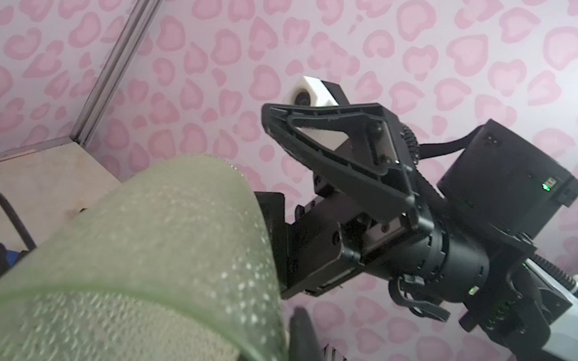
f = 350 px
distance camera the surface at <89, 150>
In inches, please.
32.8 inches
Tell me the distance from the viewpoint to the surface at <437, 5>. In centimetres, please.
62.1 centimetres
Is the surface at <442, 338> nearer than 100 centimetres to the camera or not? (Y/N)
Y
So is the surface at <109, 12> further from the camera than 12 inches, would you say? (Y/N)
Y
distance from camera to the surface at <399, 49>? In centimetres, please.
65.3 centimetres
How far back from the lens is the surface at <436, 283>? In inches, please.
9.6 inches
